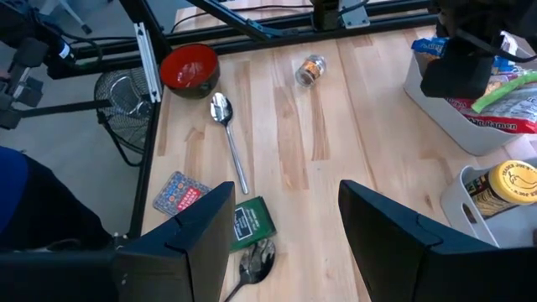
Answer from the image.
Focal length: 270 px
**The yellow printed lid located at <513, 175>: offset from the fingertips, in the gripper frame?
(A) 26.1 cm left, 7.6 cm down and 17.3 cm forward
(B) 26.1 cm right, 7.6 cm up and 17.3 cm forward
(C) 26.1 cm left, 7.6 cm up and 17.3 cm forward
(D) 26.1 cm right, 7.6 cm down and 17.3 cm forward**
D

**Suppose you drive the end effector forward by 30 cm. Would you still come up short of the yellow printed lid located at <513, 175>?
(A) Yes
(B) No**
B

